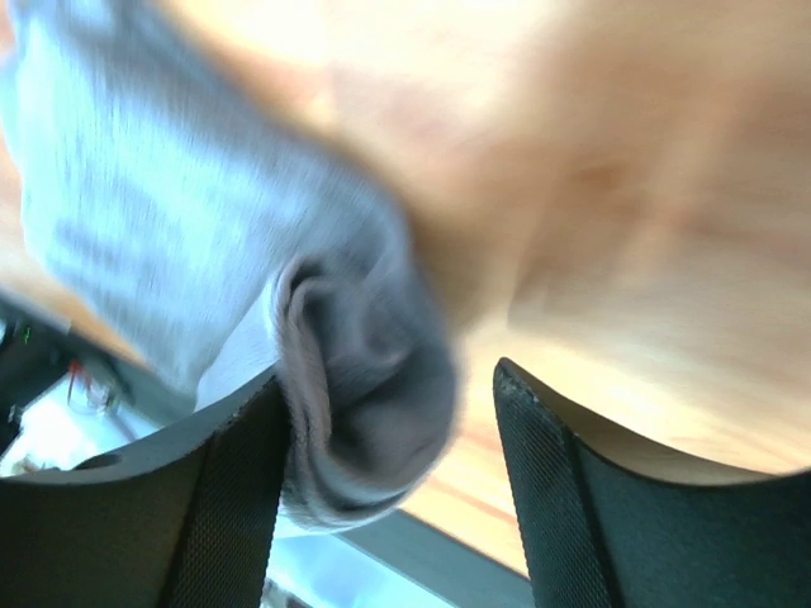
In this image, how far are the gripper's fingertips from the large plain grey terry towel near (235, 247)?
3.4 inches, roughly.

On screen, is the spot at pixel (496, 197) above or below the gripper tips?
The spot at pixel (496, 197) appears above the gripper tips in the picture.

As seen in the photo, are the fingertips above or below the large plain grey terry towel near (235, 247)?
In the photo, the fingertips are below the large plain grey terry towel near (235, 247).

